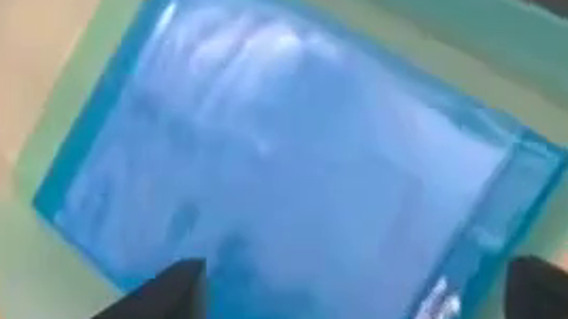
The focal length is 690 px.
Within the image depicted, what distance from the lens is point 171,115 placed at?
0.978 feet

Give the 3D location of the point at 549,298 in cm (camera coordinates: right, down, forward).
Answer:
(3.4, 1.8, 8.8)

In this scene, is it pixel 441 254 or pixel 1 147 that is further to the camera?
pixel 1 147

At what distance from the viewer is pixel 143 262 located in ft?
0.952

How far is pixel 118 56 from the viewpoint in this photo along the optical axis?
1.021 ft

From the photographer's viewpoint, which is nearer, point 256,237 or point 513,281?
point 513,281

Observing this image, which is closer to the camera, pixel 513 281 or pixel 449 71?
pixel 513 281

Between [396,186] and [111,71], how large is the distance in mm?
142

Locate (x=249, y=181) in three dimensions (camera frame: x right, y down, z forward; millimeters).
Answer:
(-14, 9, 278)

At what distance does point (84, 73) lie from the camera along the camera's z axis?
1.087 ft

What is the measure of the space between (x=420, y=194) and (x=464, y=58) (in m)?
0.053

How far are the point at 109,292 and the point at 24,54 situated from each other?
130 millimetres

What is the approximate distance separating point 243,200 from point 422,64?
88mm

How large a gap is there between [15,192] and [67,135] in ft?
0.153

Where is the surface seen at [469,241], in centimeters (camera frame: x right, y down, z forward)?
(6.3, 2.8, 23.5)

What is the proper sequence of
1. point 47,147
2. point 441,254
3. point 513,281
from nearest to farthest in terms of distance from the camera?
point 513,281, point 441,254, point 47,147

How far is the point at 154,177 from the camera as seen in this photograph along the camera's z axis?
29.9cm

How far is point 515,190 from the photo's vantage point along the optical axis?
23.1 centimetres

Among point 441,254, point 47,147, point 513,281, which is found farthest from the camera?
point 47,147

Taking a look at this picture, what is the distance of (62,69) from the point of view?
33.7 cm

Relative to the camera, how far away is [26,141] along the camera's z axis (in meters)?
0.342

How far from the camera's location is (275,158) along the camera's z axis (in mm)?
275
